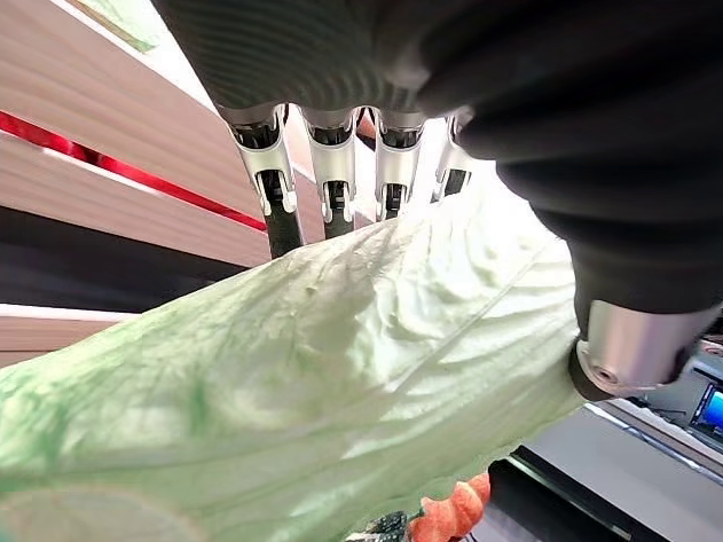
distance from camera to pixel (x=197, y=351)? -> 9.5 cm
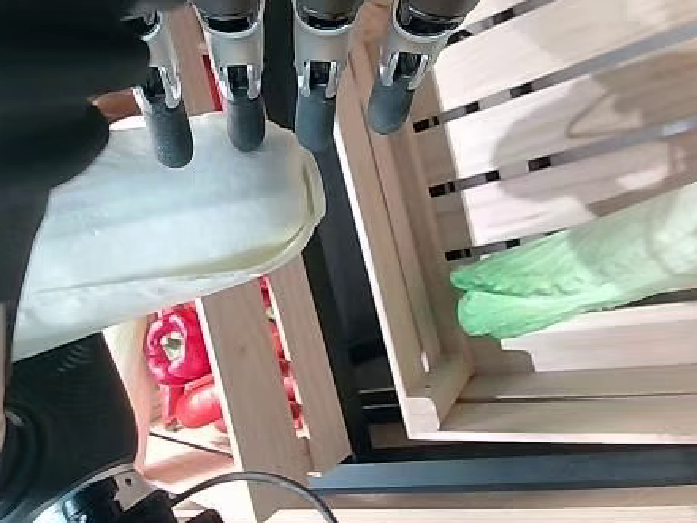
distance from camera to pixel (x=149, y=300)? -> 18.2 cm
